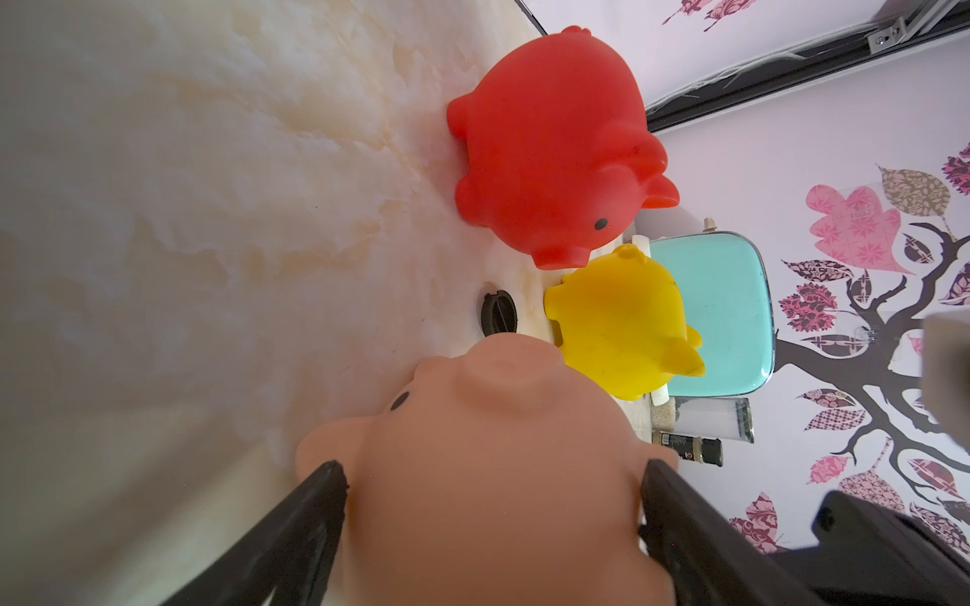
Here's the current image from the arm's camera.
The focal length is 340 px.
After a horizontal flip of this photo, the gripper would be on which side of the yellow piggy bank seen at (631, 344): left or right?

right

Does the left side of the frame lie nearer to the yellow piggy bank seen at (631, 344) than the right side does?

no

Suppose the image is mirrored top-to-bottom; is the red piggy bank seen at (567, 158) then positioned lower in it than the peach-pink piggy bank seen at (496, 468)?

yes

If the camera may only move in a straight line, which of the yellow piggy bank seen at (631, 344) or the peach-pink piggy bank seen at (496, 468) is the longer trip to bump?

the yellow piggy bank

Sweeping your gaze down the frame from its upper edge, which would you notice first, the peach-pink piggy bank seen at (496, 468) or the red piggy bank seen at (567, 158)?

the red piggy bank

